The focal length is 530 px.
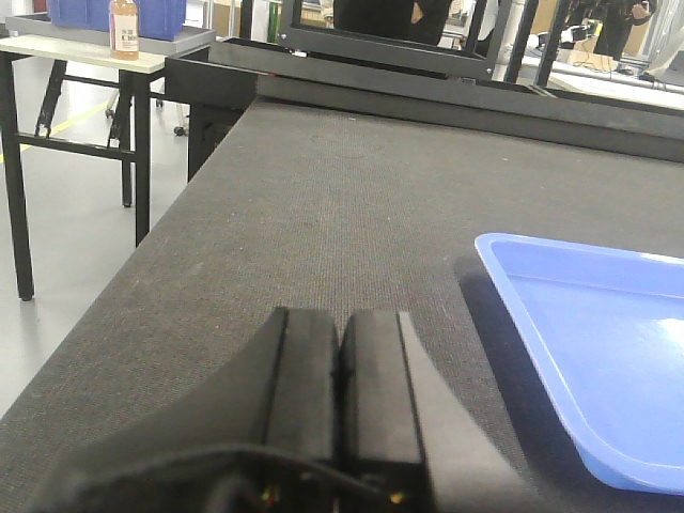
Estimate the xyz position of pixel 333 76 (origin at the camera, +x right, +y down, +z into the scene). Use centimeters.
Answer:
(0.8, -27.4, 92.6)

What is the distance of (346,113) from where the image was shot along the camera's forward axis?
3.115 ft

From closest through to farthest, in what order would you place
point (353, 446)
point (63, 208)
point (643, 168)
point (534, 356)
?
point (353, 446)
point (534, 356)
point (643, 168)
point (63, 208)

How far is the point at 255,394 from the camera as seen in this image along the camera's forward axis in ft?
0.263

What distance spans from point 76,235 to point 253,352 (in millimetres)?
2063

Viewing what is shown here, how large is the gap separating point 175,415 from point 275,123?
0.798 meters

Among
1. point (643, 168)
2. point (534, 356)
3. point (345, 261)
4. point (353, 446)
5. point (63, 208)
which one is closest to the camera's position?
point (353, 446)

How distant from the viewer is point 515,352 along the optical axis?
368mm

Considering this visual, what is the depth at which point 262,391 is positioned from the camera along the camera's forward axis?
0.267 feet

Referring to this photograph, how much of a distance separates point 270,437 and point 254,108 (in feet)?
2.876

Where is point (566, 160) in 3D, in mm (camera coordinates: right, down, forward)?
(390, -119, 876)

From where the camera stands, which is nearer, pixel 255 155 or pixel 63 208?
pixel 255 155

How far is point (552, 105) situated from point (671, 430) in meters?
0.726

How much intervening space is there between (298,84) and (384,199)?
1.372 feet

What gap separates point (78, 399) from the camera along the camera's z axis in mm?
278

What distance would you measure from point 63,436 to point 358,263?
0.862ft

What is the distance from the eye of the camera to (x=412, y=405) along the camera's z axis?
0.083 metres

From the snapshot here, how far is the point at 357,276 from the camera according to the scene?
437 millimetres

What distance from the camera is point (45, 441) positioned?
25.3 cm

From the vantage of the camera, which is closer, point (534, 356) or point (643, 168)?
point (534, 356)

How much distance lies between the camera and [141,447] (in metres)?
0.065

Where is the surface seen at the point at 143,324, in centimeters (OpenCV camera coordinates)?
(-11.9, 5.8, 34.0)

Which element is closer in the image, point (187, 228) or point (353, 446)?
point (353, 446)
